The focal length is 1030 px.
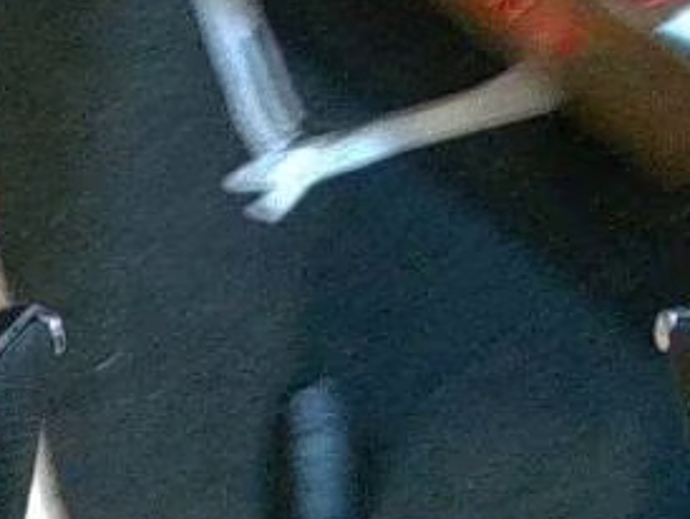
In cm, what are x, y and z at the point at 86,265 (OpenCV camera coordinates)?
(-16.2, 0.4, 63.3)

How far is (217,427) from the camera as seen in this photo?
2.054 ft

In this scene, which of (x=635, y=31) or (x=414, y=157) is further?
(x=414, y=157)

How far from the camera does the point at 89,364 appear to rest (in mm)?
627

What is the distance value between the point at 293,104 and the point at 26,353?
1.854ft

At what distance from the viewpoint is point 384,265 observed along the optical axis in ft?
2.125

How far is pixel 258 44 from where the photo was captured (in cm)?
66.0

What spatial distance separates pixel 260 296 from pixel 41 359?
53.3 cm

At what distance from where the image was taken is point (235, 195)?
642 mm

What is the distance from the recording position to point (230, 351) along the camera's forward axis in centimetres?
63.1

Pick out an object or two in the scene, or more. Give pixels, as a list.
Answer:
- black mat [487,341]

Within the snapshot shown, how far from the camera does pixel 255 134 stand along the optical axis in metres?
0.650

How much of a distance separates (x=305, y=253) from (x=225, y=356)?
8.1 cm

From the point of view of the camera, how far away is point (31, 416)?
0.101 meters

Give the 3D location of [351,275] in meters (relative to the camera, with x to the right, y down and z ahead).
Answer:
(0.003, 0.010, 0.645)

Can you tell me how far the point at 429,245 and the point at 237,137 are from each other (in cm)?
14.0
